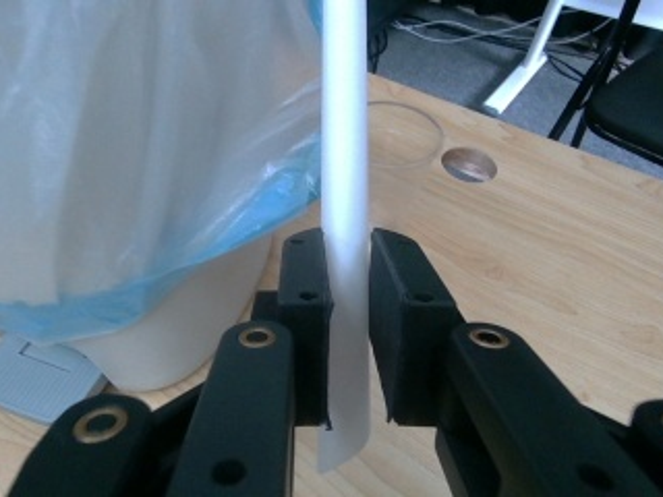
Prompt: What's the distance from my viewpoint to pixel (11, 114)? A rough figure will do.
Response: 98 mm or so.

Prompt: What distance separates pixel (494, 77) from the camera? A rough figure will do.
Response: Pixel (494, 77) sits about 1718 mm away.

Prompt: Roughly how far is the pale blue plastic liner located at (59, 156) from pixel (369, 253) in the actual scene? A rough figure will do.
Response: I'd say 82 mm.

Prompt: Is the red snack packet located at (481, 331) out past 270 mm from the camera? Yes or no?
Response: I can't spot any red snack packet.

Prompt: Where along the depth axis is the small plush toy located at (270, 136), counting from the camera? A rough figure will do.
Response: This photo doesn't show any small plush toy.

